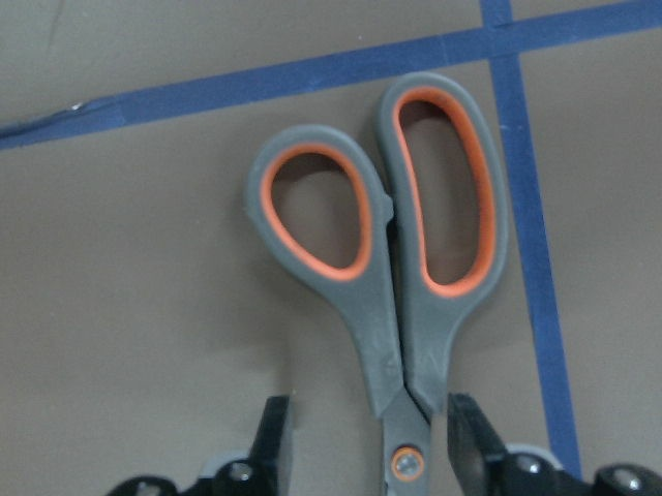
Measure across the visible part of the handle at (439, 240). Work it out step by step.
Actual size ≈ 3.5 cm
Opposite edges: (399, 245), (506, 233)
Size in pixels = √((506 - 399)² + (245 - 233)²) = 108 px
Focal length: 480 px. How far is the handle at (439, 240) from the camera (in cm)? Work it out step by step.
Distance from the camera = focal length × actual size / size in pixels = 480 × 3.5 / 108 = 15.6 cm
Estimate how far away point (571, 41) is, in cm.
15.4
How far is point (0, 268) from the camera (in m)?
0.148
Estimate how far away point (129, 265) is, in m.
0.150
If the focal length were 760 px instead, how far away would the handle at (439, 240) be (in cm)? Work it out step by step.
Distance from the camera = focal length × actual size / size in pixels = 760 × 3.5 / 108 = 24.6 cm
